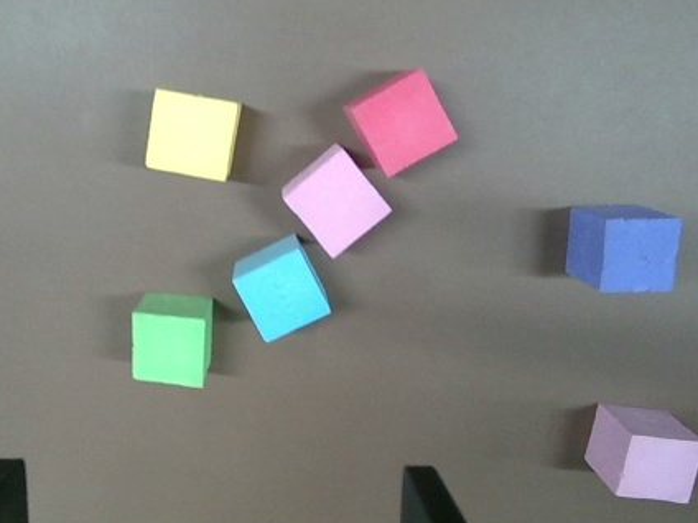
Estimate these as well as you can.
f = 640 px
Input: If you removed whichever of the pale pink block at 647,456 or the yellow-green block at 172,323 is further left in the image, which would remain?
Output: the pale pink block
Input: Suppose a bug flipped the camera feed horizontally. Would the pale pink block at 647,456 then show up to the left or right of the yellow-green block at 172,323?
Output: left
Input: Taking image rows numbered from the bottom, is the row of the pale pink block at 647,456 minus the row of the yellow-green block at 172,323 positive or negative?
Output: negative
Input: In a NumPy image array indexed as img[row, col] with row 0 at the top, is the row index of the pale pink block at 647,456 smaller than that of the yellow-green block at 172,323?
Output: no
